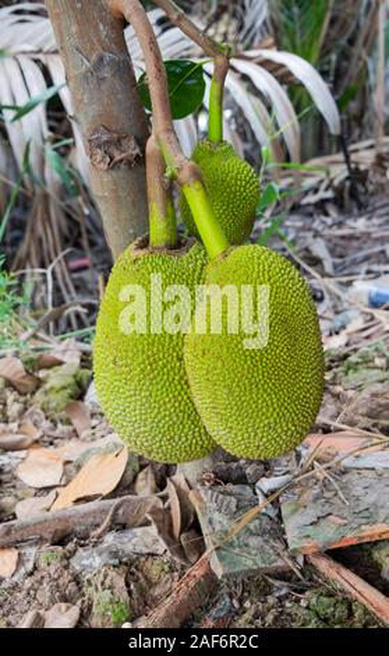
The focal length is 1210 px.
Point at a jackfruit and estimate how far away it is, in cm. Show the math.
Pixel: (149, 353)
Endpoints: (144, 239), (155, 459)
Size in pixels = √((155 - 144)² + (459 - 239)²) = 220 px
Physical size ≈ 34.8 cm
Depth = focal length × physical size / size in pixels = 1210 × 34.8 / 220 = 191.4 cm
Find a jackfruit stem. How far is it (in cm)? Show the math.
Pixel: (159, 200)
Endpoints: (152, 134), (165, 247)
Size in pixels = √((165 - 152)² + (247 - 134)²) = 114 px
Physical size ≈ 18.1 cm
Depth = focal length × physical size / size in pixels = 1210 × 18.1 / 114 = 192.1 cm
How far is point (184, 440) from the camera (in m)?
1.941
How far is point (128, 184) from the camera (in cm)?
210.7
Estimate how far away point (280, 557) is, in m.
2.090
